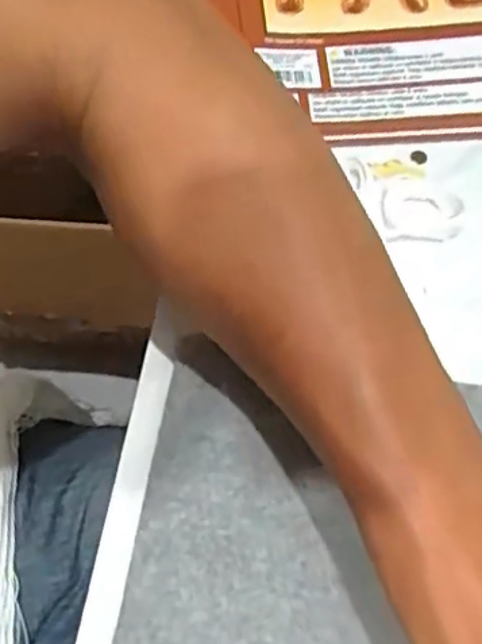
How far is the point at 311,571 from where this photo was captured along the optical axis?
0.28m

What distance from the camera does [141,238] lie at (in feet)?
0.84

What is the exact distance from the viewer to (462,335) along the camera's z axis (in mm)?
319

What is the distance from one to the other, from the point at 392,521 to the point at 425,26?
0.26 meters

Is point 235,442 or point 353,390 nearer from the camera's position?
point 353,390

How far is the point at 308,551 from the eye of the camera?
281 millimetres

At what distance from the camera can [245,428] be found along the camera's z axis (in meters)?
0.29

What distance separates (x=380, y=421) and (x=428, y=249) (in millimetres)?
129

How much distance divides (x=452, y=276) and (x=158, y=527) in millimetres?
160

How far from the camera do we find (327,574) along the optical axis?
0.28 metres

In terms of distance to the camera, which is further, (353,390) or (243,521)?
(243,521)

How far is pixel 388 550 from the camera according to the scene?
22.4 centimetres

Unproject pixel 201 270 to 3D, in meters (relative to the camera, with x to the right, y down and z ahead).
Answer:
(-0.013, -0.017, 0.251)

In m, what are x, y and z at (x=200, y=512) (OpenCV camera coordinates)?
(-0.015, 0.072, 0.287)

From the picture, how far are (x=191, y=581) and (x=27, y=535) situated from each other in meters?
0.23

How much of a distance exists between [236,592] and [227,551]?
0.048ft

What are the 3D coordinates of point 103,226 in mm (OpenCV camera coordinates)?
(-127, -88, 708)

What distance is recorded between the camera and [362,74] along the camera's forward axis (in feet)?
1.20

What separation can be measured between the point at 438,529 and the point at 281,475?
0.08m

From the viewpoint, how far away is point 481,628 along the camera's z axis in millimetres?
212
